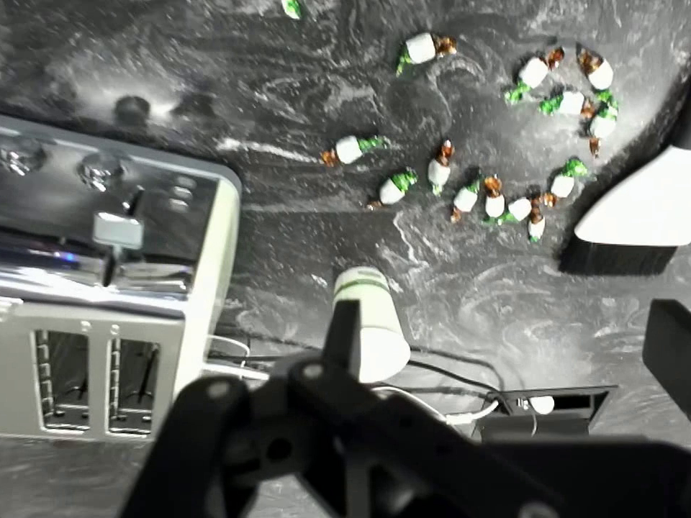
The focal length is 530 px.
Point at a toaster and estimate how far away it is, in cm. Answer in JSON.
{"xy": [90, 221], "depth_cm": 39.8}
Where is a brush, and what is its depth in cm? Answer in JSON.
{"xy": [643, 220], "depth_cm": 58.2}
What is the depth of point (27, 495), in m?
0.86
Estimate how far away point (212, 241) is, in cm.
43.1
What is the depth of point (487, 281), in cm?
65.9
